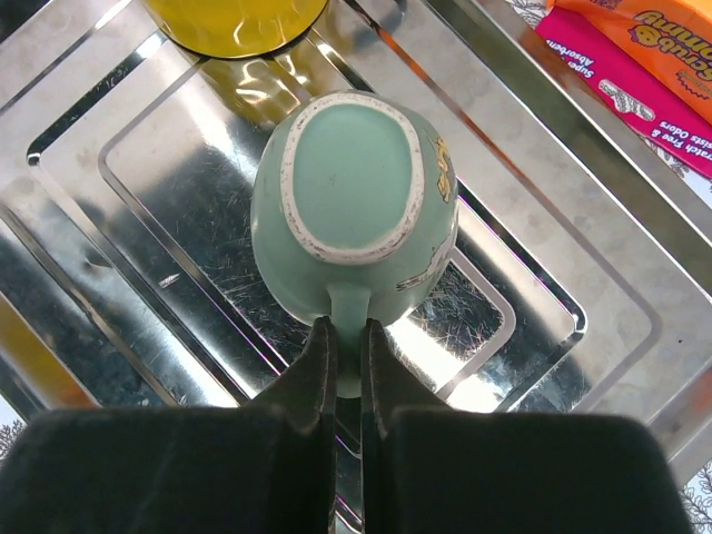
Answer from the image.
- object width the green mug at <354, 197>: 6.6 cm.
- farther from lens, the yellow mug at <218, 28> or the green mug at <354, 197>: The yellow mug.
